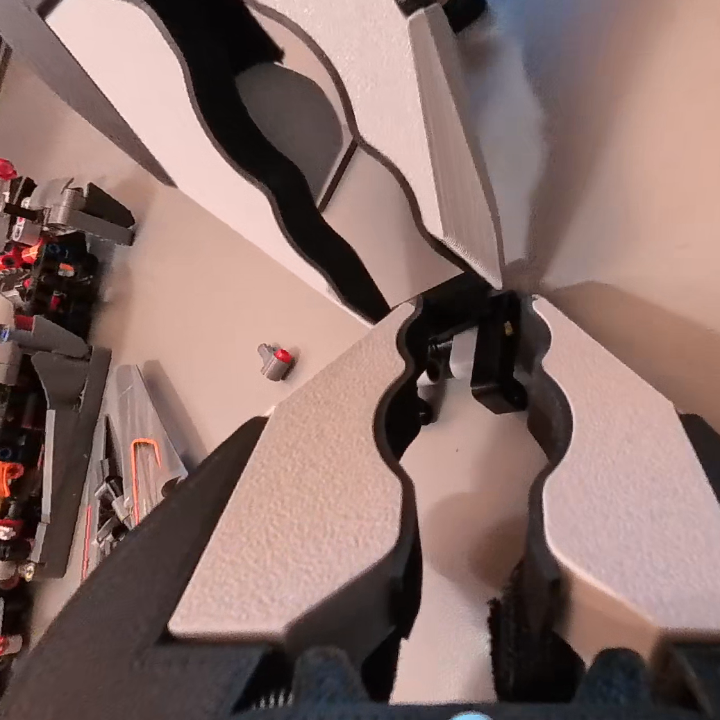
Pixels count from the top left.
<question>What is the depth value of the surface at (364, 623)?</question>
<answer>0.071 m.</answer>
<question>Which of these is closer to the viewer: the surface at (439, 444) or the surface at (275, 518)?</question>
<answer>The surface at (275, 518).</answer>
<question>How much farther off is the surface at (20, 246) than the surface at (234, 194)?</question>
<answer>0.189 m.</answer>
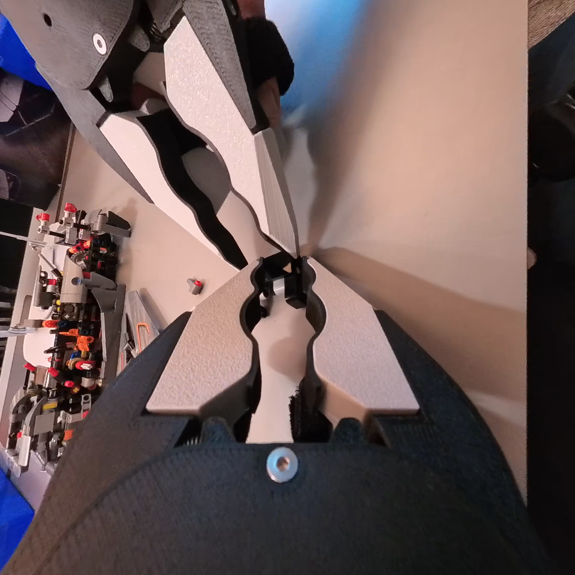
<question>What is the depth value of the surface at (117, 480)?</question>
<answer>0.050 m.</answer>
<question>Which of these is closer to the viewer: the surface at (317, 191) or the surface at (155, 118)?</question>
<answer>The surface at (155, 118).</answer>
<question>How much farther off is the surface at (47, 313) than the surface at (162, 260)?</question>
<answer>0.129 m.</answer>
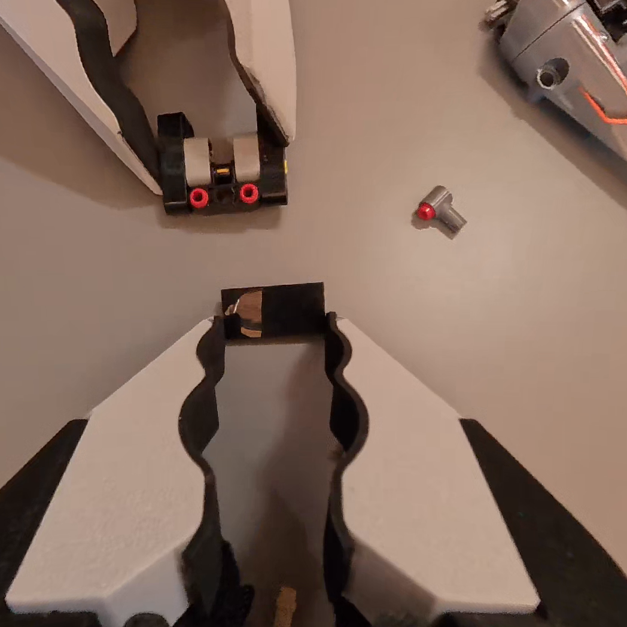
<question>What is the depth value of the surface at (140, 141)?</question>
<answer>0.150 m.</answer>
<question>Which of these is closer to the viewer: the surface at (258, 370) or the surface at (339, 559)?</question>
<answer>The surface at (339, 559).</answer>
